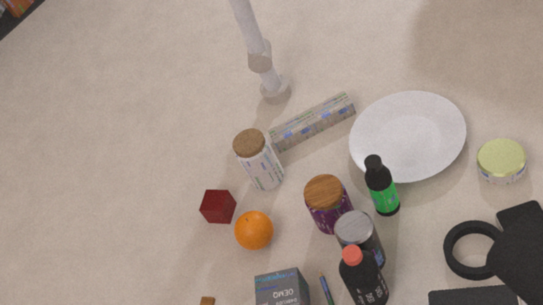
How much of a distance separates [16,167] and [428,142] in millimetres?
1017

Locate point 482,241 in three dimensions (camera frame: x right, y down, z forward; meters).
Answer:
(0.360, 0.153, 1.078)

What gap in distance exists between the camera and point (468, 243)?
1.084 m

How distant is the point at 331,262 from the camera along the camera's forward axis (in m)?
1.147

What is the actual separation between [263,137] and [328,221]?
0.207m

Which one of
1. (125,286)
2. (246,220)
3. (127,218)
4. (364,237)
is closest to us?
(364,237)

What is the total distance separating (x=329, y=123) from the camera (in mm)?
1329

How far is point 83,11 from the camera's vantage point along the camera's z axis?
1.938m

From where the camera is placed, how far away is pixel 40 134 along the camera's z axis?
5.393ft

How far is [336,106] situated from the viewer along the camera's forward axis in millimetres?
1321

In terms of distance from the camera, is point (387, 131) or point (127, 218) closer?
point (387, 131)

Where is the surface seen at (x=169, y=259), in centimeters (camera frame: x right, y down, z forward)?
(-20.5, 21.5, 126.8)

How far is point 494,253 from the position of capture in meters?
0.519

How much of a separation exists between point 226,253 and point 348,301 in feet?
0.884

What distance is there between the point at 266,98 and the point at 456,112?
16.52 inches

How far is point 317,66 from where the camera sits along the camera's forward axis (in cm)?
146.4

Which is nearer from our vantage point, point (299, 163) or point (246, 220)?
point (246, 220)
